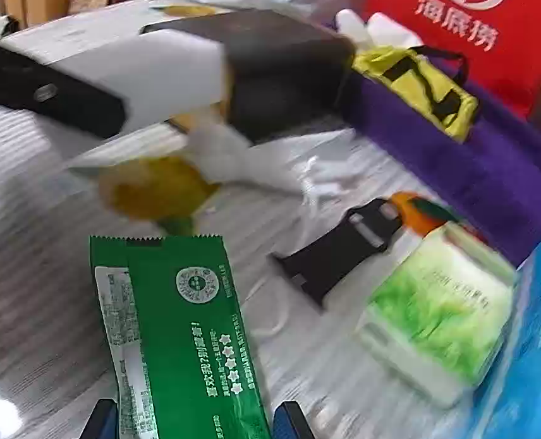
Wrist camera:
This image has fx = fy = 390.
Q1. Tell me how far it is between the spot at (479, 306) and the block at (164, 65).
A1. Around 6.4 inches

Q2. If I'm looking through this camera, how far away is the green foil packet at (189, 388)?
A2. Around 4.5 inches

Q3. At what distance from the camera does the spot at (461, 51) appear?
A3. Around 14.9 inches

Q4. Estimate the distance between the camera and the block at (164, 65).
A4. Around 5.8 inches

Q5. Distance, the green foil packet at (189, 388) to the spot at (103, 277)?
A5. Around 2.1 inches

Q6. How far away does the spot at (74, 339) sit from the point where this was shot?
A6. Around 4.8 inches

Q7. how far is the spot at (382, 110) from the spot at (265, 58) in real life
A7. Around 4.0 inches

Q8. How far is the spot at (265, 58) from me, looking through this camera?
A8. Around 7.7 inches

